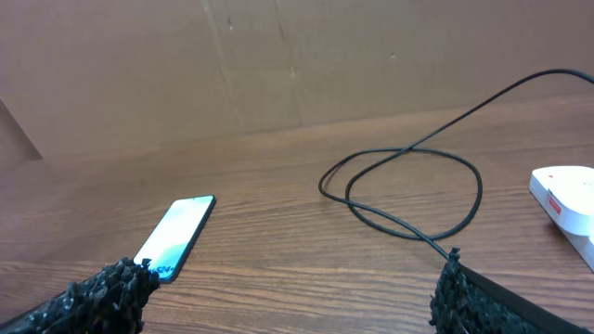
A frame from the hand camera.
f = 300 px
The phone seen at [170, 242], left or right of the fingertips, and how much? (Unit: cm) Left 16.7 cm.
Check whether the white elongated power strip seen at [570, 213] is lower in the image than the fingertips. No.
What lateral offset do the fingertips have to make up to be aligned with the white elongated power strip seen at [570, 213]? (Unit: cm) Right 22.9 cm.
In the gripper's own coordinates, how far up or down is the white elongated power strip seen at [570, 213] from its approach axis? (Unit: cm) Down 6.9 cm.
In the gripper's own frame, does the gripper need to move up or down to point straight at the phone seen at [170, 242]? Down.
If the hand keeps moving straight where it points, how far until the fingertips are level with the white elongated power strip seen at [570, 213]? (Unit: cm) 14.0 cm.
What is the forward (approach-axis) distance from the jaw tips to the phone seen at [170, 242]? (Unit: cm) 24.8 cm.
